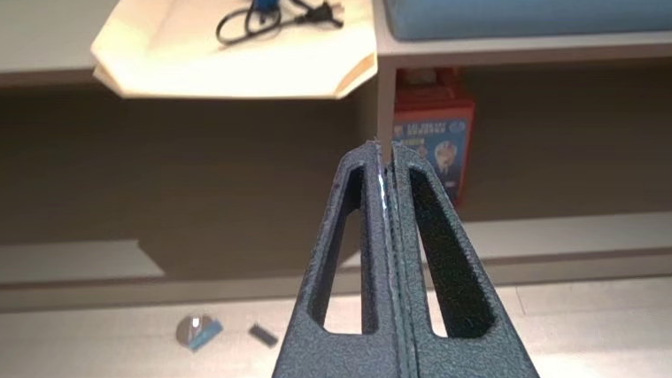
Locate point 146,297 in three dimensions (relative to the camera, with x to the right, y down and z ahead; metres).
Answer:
(-0.287, 0.165, 0.875)

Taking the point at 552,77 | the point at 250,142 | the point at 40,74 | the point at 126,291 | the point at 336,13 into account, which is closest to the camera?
the point at 40,74

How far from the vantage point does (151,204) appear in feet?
3.118

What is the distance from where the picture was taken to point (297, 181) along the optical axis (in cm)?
98.1

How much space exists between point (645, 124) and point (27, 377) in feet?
3.670

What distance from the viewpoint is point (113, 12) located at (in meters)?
0.630

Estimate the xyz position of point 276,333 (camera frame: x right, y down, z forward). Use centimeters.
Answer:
(-8.6, 21.0, 84.4)

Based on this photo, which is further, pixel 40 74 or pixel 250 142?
pixel 250 142

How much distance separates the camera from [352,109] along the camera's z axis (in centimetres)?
110.4

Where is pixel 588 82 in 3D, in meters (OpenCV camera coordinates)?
(0.512, -0.216, 1.167)

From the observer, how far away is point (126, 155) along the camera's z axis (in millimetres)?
1034

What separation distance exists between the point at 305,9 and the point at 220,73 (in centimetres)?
15.0

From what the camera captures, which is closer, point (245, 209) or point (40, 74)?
point (40, 74)

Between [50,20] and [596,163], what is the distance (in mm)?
871

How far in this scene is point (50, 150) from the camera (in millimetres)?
1044

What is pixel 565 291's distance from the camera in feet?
2.963

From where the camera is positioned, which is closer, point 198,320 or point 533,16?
point 533,16

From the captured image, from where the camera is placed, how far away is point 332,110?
111.0cm

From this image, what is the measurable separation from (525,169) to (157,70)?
0.661 meters

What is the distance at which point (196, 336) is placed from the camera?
2.797 feet

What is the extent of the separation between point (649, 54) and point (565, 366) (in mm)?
436

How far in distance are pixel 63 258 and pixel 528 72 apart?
93.6 cm

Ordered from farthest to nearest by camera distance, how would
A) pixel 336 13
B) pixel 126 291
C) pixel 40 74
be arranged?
pixel 126 291 > pixel 336 13 > pixel 40 74
